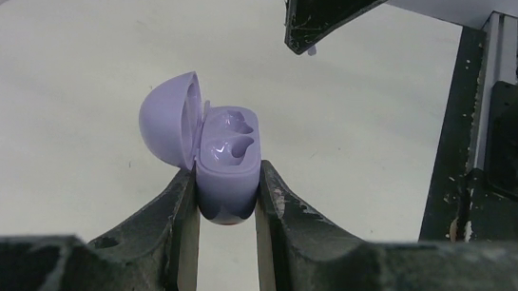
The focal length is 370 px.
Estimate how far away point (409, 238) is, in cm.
37.0
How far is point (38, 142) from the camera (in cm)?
43.0
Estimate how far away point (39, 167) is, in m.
0.406
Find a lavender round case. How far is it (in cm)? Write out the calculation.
Position in the image: (216, 140)
Edges: (163, 84), (255, 196)
Size in the image = √((255 - 163)² + (196 - 84)²) = 145 px
Actual size ≈ 4.6 cm
Distance from the camera = focal length · actual size / size in the image = 370 · 4.6 / 145 = 11.7 cm
